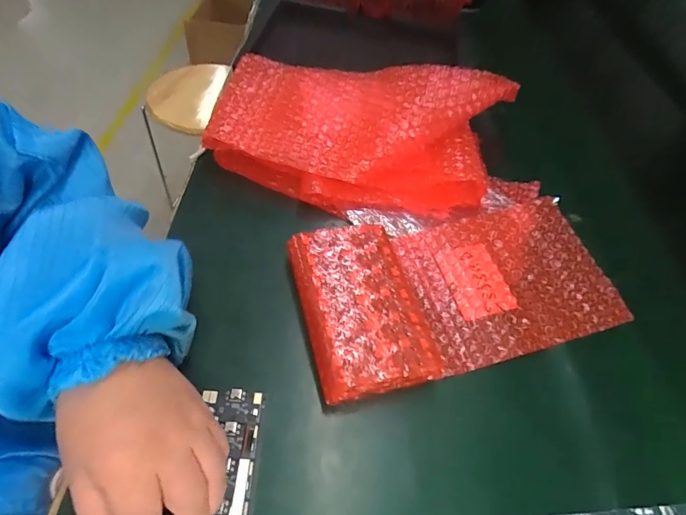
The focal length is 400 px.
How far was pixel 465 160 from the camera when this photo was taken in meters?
0.41

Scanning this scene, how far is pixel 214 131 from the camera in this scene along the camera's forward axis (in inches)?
15.85

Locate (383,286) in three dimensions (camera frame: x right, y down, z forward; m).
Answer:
(0.033, 0.023, 0.329)

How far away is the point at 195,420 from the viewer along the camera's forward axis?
0.776 ft

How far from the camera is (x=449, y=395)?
31.3 cm

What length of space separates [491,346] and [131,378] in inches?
10.22

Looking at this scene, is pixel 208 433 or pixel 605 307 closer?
pixel 208 433

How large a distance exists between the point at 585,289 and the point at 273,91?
1.219 feet

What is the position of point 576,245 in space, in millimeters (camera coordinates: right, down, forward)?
(222, -11, 385)

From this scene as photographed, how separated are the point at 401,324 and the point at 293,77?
31.7 centimetres

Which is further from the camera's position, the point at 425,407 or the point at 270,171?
the point at 270,171

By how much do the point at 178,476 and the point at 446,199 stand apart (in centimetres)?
32.8

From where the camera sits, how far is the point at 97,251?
0.743ft

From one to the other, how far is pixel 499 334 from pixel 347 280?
134mm

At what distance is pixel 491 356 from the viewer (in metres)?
0.33

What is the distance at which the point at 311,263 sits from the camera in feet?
1.09

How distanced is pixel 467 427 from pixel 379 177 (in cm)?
24.0

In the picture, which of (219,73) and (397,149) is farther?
(219,73)

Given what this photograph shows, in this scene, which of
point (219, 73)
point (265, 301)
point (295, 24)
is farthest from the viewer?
point (219, 73)

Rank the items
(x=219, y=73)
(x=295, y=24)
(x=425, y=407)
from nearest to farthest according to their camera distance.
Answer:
(x=425, y=407), (x=295, y=24), (x=219, y=73)

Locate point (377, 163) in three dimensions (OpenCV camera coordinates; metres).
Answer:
(0.034, -0.093, 0.402)

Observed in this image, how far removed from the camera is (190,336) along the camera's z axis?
10.94 inches

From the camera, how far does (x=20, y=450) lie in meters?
0.23
